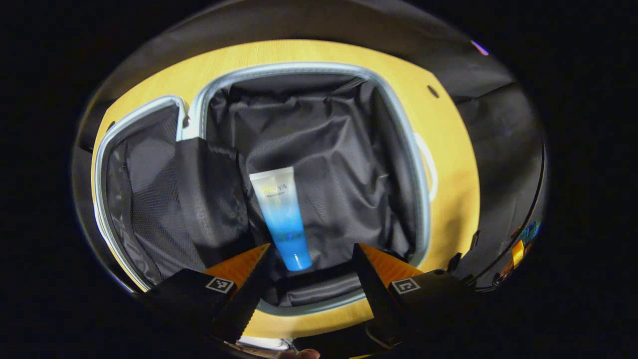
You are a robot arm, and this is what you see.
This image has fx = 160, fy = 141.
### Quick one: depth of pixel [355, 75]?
Around 148 mm.

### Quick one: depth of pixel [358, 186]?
Around 186 mm.

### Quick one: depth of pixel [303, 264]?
Around 150 mm.

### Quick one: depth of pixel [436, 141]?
Around 284 mm.

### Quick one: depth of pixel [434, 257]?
Around 293 mm.

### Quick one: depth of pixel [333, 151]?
Around 185 mm.

